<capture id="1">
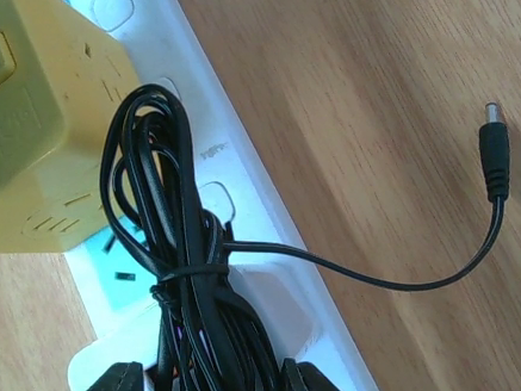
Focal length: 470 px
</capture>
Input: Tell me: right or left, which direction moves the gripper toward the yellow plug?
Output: left
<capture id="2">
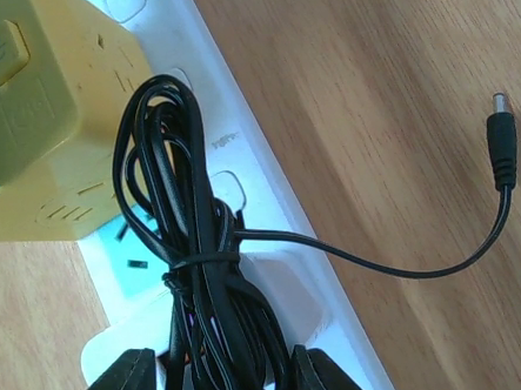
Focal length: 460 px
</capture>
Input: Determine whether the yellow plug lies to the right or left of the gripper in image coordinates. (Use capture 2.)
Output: left
